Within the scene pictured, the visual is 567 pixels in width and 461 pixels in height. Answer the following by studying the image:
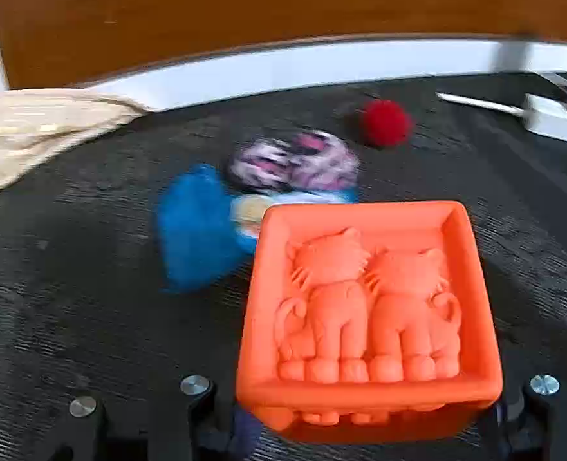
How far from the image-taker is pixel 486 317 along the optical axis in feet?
0.241

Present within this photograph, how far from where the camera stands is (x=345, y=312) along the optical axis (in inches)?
3.14

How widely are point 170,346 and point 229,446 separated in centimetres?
15.9

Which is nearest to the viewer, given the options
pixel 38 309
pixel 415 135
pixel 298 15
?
pixel 38 309

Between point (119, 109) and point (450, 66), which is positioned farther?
point (450, 66)

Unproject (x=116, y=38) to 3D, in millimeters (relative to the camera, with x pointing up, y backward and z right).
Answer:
(189, -351, -182)

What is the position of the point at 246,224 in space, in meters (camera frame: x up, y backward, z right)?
(0.004, -0.250, -0.023)

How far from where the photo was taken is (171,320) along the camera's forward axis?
0.228m

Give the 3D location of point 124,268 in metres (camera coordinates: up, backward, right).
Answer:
(-0.026, -0.257, -0.110)

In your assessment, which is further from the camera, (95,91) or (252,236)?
(95,91)

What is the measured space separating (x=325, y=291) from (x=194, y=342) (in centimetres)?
15.5

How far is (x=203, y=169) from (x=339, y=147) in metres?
0.099

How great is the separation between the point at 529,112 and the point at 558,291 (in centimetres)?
23.8

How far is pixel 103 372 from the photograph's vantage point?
8.05 inches

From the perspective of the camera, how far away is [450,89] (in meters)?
0.429

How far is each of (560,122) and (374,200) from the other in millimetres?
249

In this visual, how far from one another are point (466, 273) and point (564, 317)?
0.613ft

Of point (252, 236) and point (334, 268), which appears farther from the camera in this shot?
point (252, 236)

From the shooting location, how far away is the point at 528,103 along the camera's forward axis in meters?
0.365

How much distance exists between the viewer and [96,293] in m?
0.244

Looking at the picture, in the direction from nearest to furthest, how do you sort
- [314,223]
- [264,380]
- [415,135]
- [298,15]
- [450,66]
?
[264,380] < [314,223] < [415,135] < [298,15] < [450,66]

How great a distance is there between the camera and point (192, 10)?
353 mm

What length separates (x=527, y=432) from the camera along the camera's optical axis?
6.2cm
